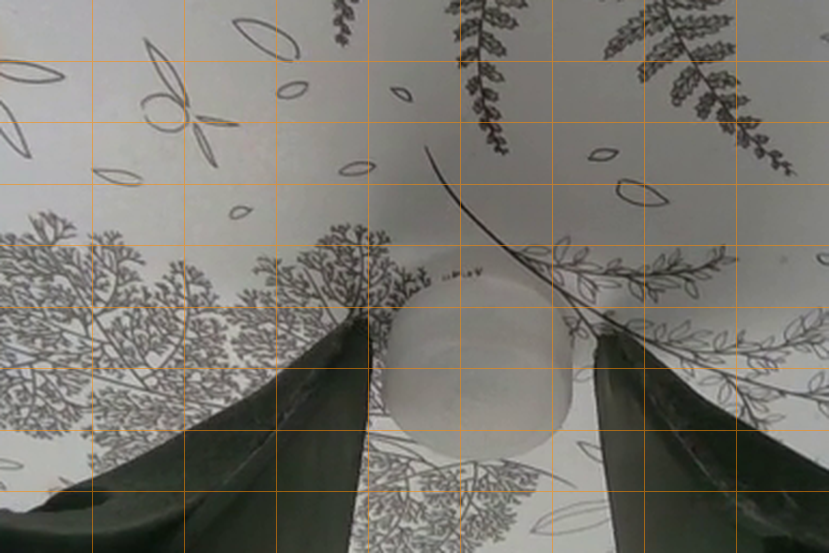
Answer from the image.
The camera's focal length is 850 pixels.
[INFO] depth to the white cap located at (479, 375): 137 mm
